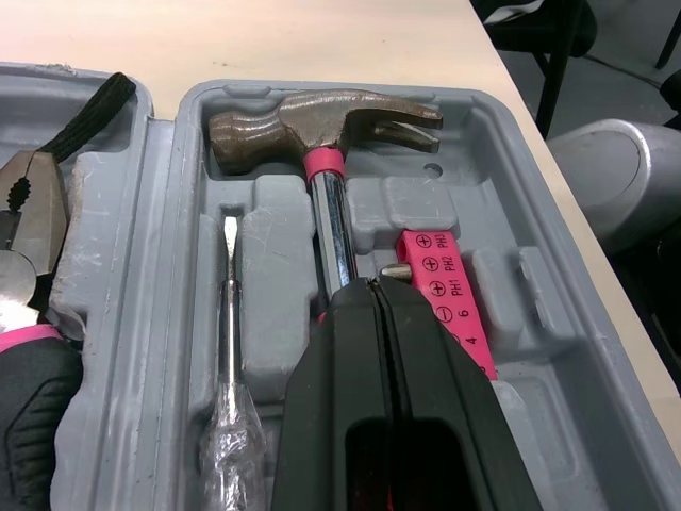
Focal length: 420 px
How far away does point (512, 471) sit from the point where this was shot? 0.054m
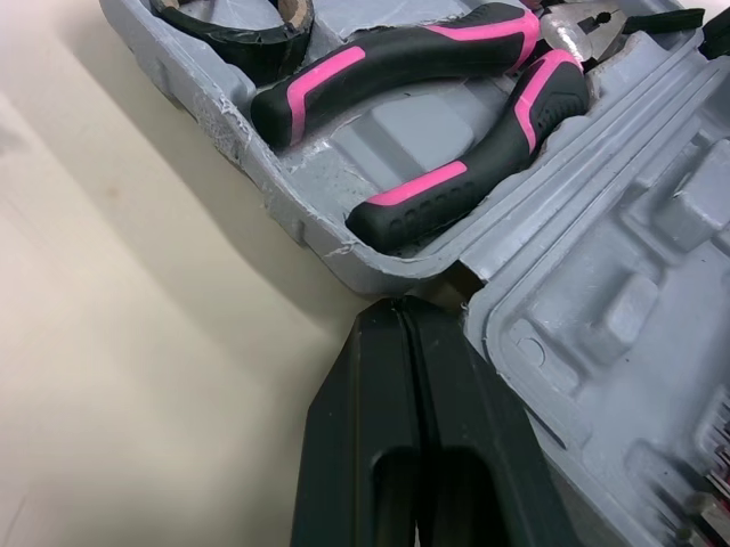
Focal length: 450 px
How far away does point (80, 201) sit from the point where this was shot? 0.100m
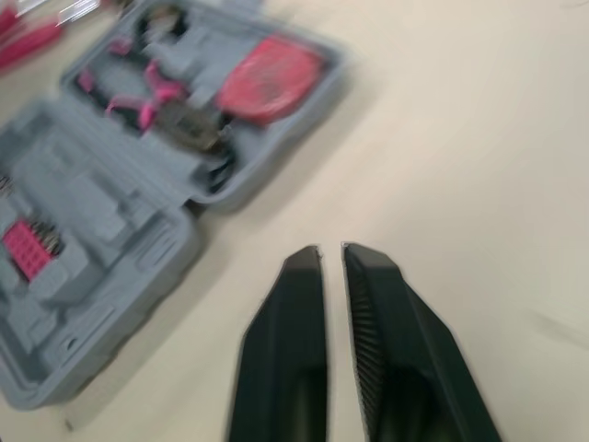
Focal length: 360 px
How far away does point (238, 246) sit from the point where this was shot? 0.182m
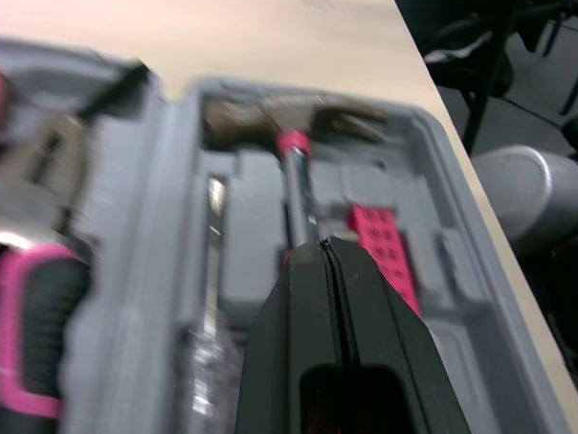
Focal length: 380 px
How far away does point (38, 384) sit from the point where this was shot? 0.094m
